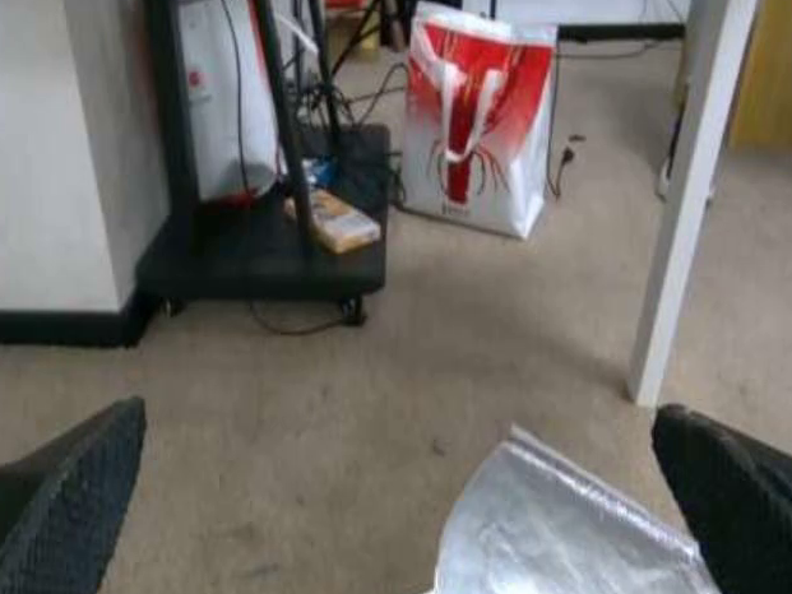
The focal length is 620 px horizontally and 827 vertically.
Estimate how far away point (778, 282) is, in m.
1.107
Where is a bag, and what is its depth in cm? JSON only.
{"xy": [476, 144], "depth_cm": 119.4}
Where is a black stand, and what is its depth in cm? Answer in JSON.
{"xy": [212, 253], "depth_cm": 105.2}
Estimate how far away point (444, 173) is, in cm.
125.2
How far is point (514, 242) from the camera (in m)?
1.241
